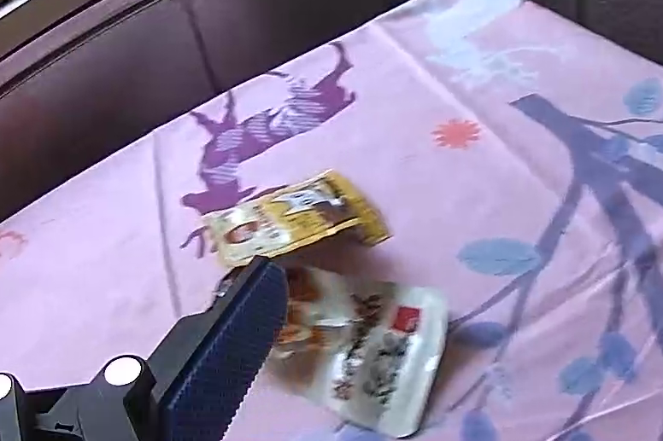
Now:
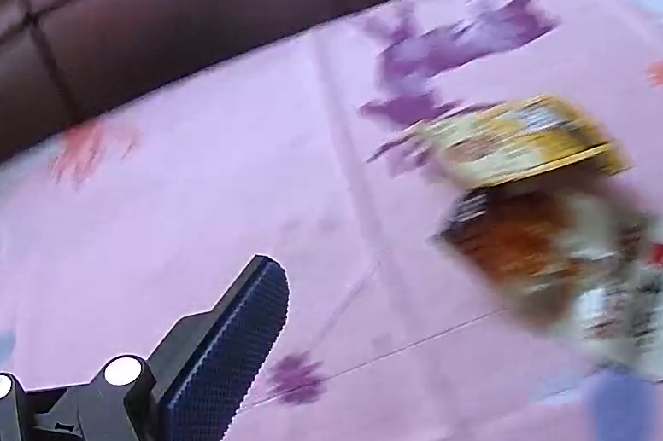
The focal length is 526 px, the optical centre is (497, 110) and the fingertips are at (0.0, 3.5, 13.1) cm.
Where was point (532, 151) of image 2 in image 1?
[288, 231]
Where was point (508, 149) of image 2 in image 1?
[272, 230]
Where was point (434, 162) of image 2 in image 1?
[220, 245]
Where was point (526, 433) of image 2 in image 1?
out of view
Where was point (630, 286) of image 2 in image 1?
[366, 351]
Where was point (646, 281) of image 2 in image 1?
[391, 344]
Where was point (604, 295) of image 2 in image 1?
[345, 359]
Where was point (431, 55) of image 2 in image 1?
[242, 143]
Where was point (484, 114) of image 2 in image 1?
[268, 197]
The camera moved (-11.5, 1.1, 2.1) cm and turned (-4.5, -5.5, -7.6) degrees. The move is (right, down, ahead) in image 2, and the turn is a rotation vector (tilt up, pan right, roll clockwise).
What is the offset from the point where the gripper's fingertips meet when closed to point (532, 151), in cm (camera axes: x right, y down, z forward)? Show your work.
In image 1: (288, 231)
Lens distortion: too large to triangulate
Depth ≈ 26.4 cm
Right of the camera = (x - centre x) × depth / focal length = (532 - 497) × 26.4 / 526 = 1.8 cm
Down from the camera = (y - centre y) × depth / focal length = (151 - 110) × 26.4 / 526 = 2.1 cm
From the fingertips = (right, down, depth) - fingertips = (1.8, 2.1, 26.4) - (0.0, 3.5, 13.1) = (1.8, -1.4, 13.3) cm
Between the fingers? no
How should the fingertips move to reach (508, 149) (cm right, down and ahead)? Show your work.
In image 1: (272, 230)
Lens distortion: too large to triangulate
Depth ≈ 26.6 cm
Right of the camera = (x - centre x) × depth / focal length = (508 - 497) × 26.6 / 526 = 0.6 cm
Down from the camera = (y - centre y) × depth / focal length = (149 - 110) × 26.6 / 526 = 2.0 cm
From the fingertips = (right, down, depth) - fingertips = (0.6, 2.0, 26.6) - (0.0, 3.5, 13.1) = (0.6, -1.5, 13.5) cm
Between the fingers? no
